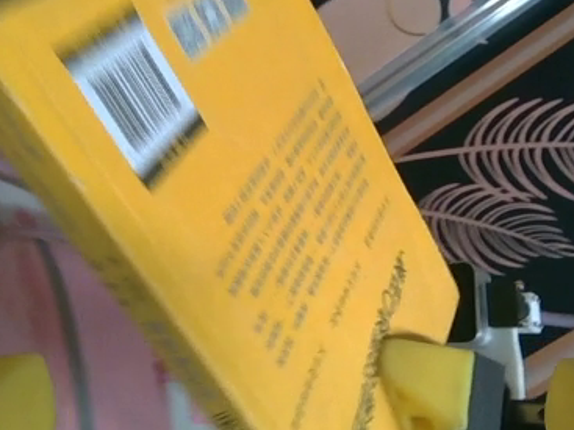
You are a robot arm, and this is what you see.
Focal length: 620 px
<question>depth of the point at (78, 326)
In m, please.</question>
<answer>0.463</answer>
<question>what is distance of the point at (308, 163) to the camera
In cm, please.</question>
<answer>21.3</answer>
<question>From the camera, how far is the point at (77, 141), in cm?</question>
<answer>13.5</answer>
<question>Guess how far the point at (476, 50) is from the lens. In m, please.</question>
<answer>0.858</answer>
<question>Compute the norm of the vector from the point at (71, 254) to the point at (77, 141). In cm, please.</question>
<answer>40.1</answer>
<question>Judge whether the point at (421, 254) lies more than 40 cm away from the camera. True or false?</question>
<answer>False.</answer>
